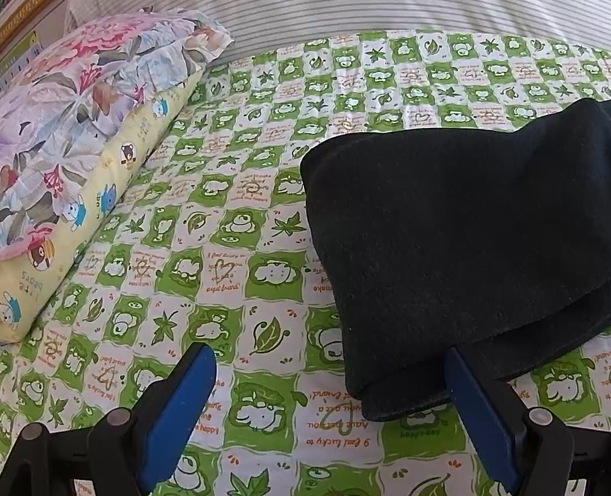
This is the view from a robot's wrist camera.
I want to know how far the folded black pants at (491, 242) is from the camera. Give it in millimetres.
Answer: roughly 139mm
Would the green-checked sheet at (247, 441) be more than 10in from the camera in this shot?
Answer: no
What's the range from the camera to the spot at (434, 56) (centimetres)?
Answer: roughly 37.5cm
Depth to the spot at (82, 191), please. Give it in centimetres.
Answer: roughly 28.0cm
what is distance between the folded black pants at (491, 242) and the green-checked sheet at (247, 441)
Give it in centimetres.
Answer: roughly 15.2cm
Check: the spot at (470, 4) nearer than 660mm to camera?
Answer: yes
